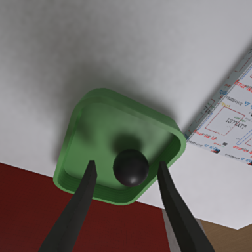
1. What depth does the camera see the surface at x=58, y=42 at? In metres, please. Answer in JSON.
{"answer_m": 0.102}
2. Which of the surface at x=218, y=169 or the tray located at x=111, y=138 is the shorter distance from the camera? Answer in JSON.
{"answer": "tray located at x=111, y=138"}
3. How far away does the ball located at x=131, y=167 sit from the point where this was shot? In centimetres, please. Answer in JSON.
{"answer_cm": 12.6}
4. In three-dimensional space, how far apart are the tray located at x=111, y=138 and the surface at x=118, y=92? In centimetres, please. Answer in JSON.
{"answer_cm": 5.3}
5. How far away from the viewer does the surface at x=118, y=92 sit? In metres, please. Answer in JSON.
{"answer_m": 0.123}
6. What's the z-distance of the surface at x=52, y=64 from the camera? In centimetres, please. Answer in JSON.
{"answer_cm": 11.1}
